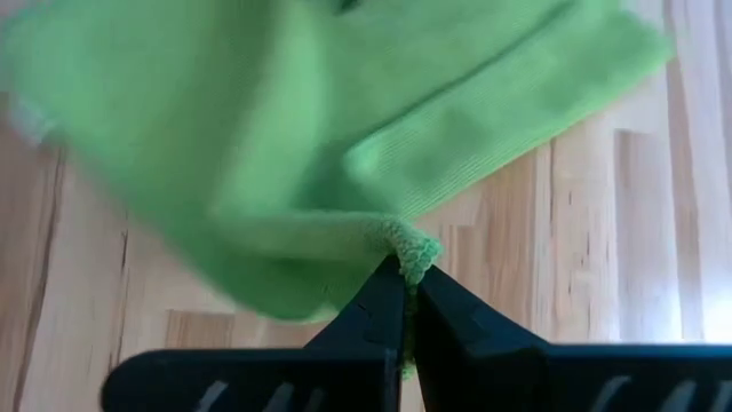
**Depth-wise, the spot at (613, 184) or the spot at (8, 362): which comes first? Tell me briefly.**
Looks like the spot at (8, 362).

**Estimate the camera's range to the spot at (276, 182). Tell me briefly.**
I'd estimate 19.7 centimeters.

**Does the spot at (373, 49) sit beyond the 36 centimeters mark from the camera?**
no

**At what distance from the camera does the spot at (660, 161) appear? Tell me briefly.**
About 24.5 centimeters from the camera.

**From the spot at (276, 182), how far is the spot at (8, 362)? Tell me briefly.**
I'd say 14.3 centimeters.

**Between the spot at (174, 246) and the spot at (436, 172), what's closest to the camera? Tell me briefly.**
The closer one is the spot at (174, 246).

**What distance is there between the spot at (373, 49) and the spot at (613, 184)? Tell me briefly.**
About 17.4 centimeters.

